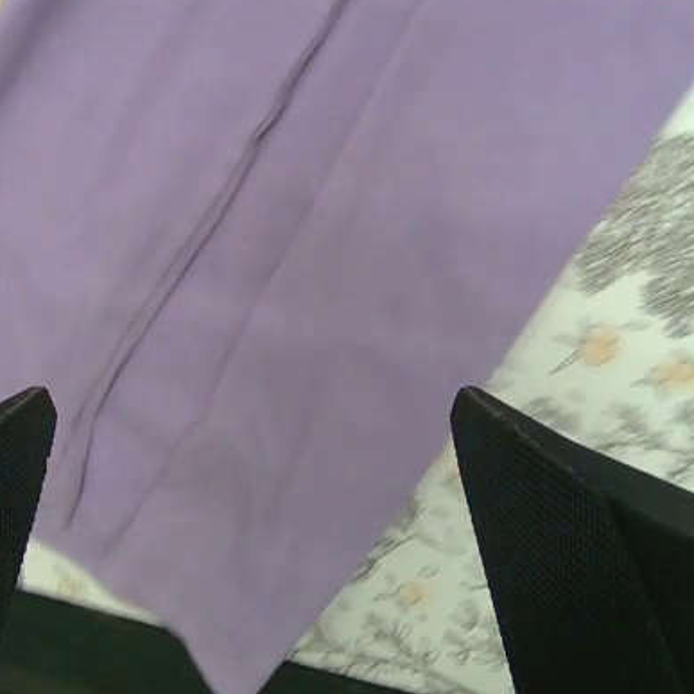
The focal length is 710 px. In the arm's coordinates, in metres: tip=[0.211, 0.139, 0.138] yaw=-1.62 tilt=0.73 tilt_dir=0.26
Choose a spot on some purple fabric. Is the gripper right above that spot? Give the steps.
Purple fabric: pixel (282, 137)
Where the gripper would land: (344, 306)
Offset right in the picture: about -0.025 m
Offset up in the picture: about 0.064 m
Picture right, in the arm's axes = (cos(yaw), sin(yaw)) = (cos(-1.62), sin(-1.62)) = (-0.049, -0.999)
Picture up, in the arm's axes = (-sin(yaw), cos(yaw)) = (0.999, -0.049)
Move = offset right * picture right + offset up * picture up = -0.025 * (-0.049, -0.999) + 0.064 * (0.999, -0.049) = (0.065, 0.022) m
New position = tip + move = (0.211, 0.139) + (0.065, 0.022) = (0.276, 0.161) m
Length of the move = sqrt(0.065^2 + 0.022^2) = 0.069 m
Lined up (within 0.02 m)? 0.069 >= 0.02, so no
